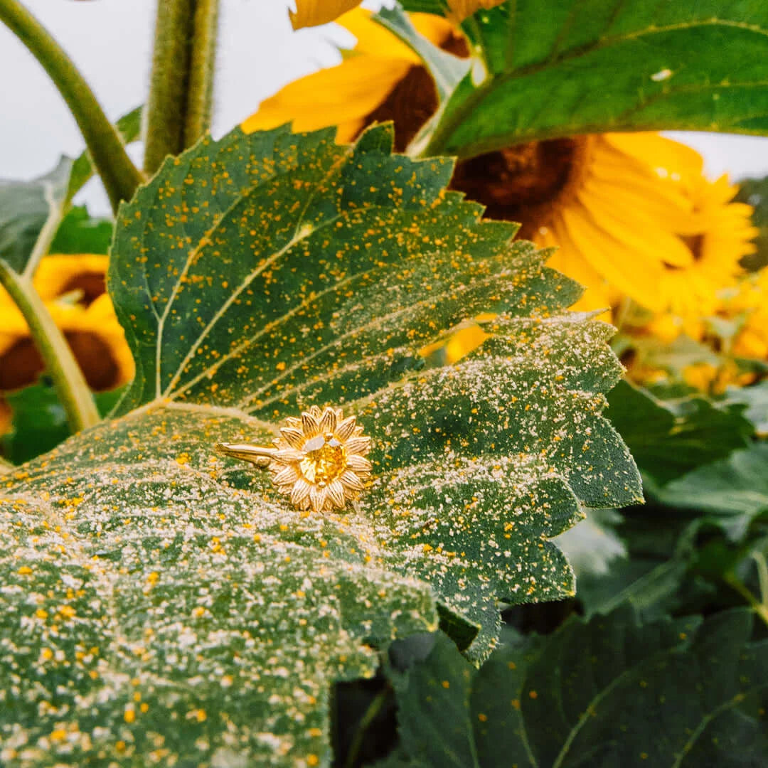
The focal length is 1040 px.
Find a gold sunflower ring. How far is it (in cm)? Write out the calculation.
Location: (313, 459)
Edges: (216, 449), (370, 464)
Size in pixels = sqrt((370 - 216)**2 + (464 - 449)**2) = 155 px
Actual size ~ 2.1 cm
Depth = focal length * actual size / size in pixels = 1040 * 2.1 / 155 = 14.1 cm
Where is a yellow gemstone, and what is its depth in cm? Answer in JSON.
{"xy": [323, 459], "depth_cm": 13.2}
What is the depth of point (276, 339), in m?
0.154
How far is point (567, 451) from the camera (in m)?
0.130
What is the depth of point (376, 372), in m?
0.146
